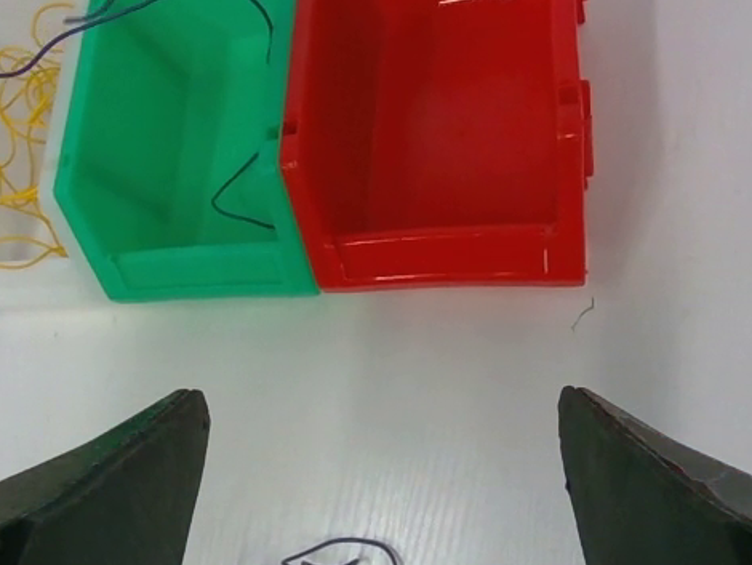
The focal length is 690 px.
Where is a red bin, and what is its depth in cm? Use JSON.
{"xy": [437, 103], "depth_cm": 35.9}
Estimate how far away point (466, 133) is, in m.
0.349
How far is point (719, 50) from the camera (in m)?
0.317
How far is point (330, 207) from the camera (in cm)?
30.9
